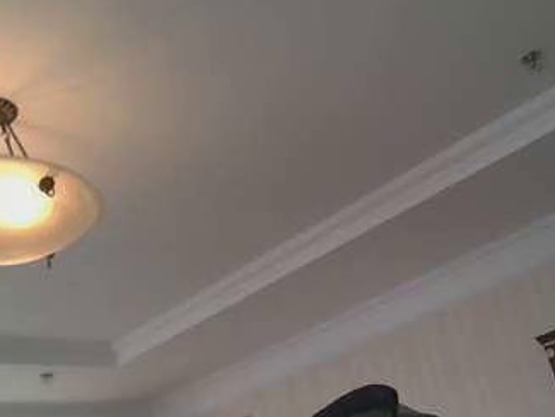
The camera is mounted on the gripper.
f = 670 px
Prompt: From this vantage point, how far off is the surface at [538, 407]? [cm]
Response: Somewhere near 337.9 centimetres.

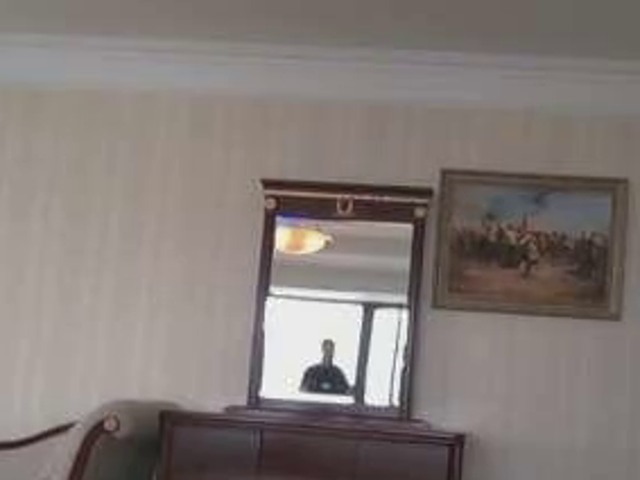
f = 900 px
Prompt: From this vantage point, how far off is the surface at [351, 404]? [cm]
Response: Somewhere near 373.8 centimetres.

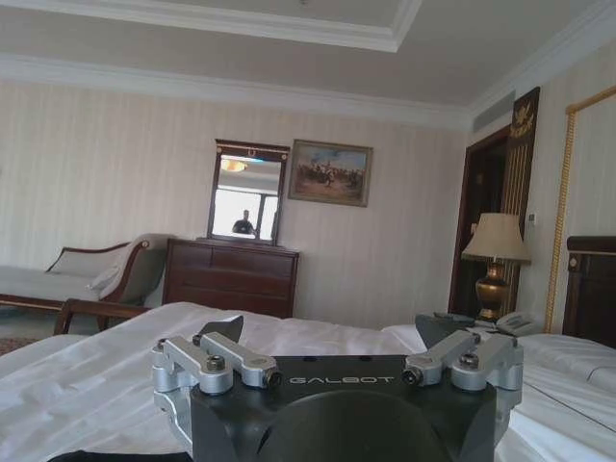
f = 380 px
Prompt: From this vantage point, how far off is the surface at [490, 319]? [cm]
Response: Somewhere near 248.1 centimetres.

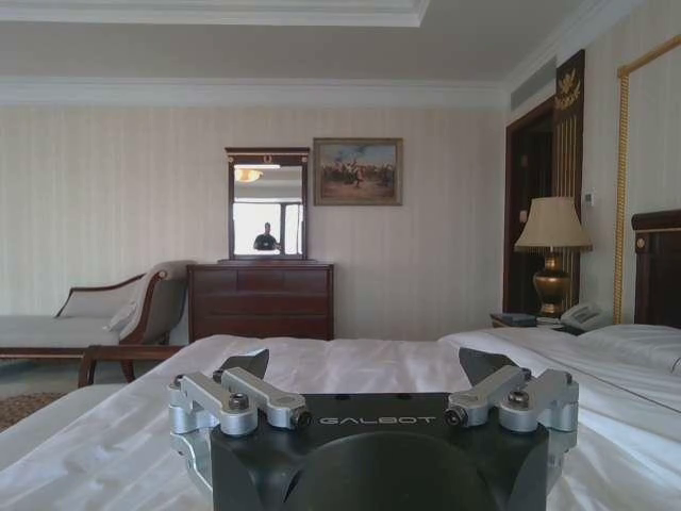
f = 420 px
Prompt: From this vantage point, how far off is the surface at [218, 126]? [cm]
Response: Somewhere near 370.5 centimetres.

